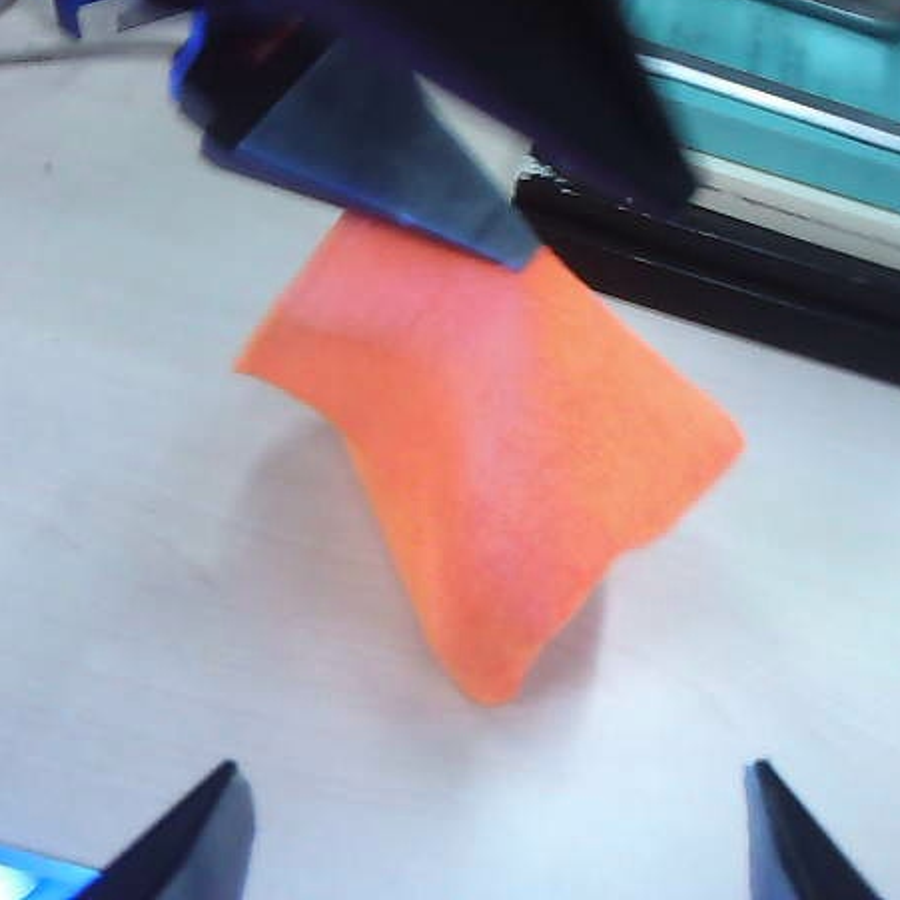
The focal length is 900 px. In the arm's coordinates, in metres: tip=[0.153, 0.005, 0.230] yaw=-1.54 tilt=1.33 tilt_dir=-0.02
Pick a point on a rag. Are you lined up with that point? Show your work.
Rag: pixel (501, 444)
Where the gripper would land if lowered straight down: below the picture
Gap right in the picture: about 0.004 m
Gap up in the picture: about 0.139 m
Picture right, in the arm's axes = (cos(yaw), sin(yaw)) = (cos(-1.54), sin(-1.54)) = (0.031, -1.000)
Picture up, in the arm's axes = (-sin(yaw), cos(yaw)) = (1.000, 0.031)
Move = gap right * picture right + gap up * picture up = 0.004 * (0.031, -1.000) + 0.139 * (1.000, 0.031) = (0.139, 0.000) m
Goal = tip + move = (0.153, 0.005) + (0.139, 0.000) = (0.292, 0.005) m
Length of the move = sqrt(0.139^2 + 0.000^2) = 0.139 m
Lined up (within 0.02 m)? 0.139 >= 0.02, so no
